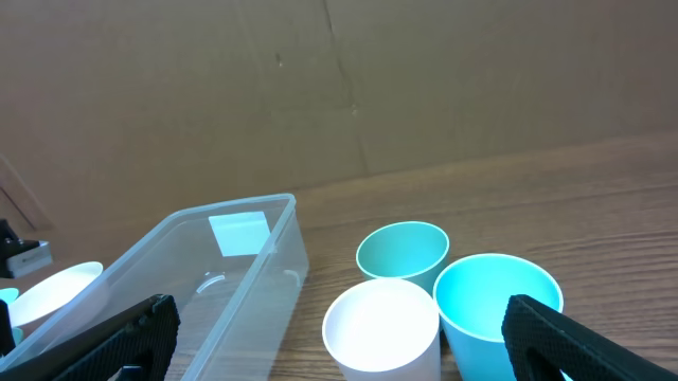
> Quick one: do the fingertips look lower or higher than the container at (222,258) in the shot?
The fingertips are lower in the shot.
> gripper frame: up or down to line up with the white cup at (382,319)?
Go down.
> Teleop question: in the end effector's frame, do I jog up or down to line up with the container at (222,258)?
It's down in the gripper's frame.
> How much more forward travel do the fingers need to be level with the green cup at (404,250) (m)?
0.202 m.
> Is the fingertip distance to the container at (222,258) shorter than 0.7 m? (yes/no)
Yes.
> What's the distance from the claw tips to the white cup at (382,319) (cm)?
Around 15.5 cm to the white cup at (382,319).
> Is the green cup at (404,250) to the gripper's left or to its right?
Right, judging by the image.
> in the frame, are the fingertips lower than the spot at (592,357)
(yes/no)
No.
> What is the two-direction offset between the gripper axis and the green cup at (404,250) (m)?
Shift 0.063 m right and 0.117 m down.
